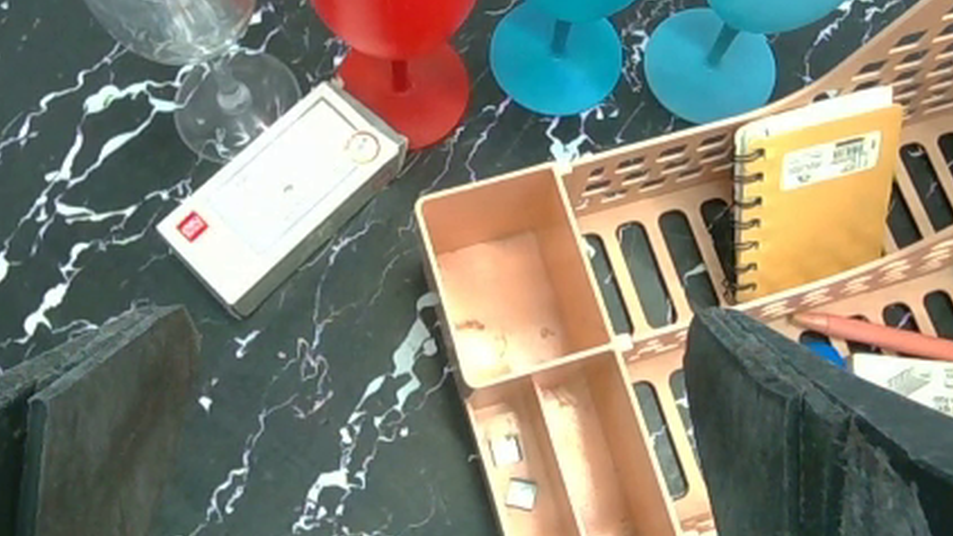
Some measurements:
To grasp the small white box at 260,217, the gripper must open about 0.060 metres.
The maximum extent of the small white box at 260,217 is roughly 0.114 metres.
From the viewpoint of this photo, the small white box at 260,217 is 0.427 metres away.
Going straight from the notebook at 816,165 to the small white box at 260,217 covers 0.262 metres.
